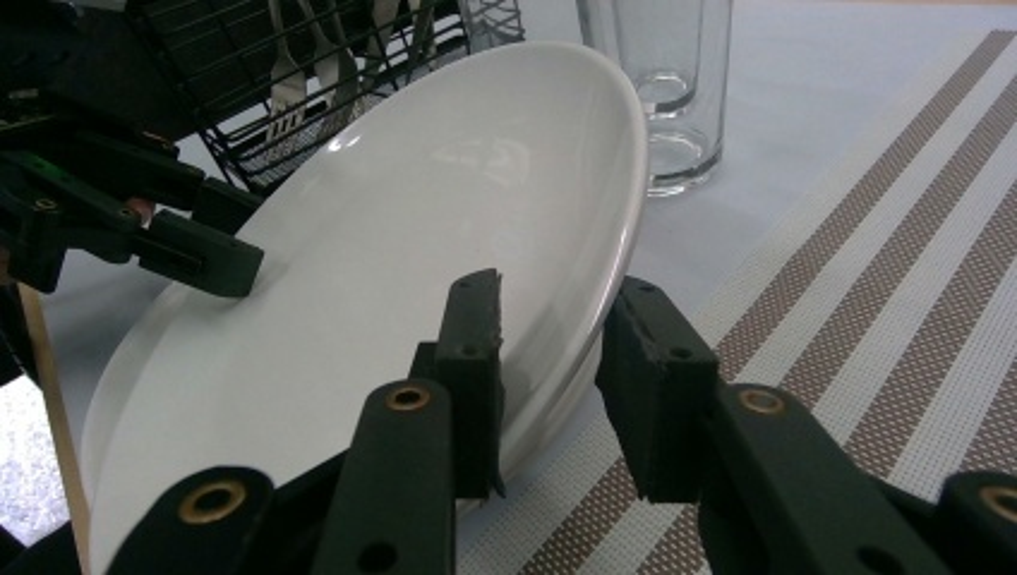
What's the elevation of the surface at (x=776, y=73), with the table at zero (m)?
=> about 0.000 m
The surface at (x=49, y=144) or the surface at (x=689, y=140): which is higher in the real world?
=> the surface at (x=49, y=144)
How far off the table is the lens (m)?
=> about 0.147 m
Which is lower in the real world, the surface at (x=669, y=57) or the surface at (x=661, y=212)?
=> the surface at (x=661, y=212)
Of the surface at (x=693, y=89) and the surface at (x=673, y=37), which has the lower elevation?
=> the surface at (x=693, y=89)
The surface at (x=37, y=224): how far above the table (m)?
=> about 0.089 m
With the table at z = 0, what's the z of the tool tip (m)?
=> about 0.067 m
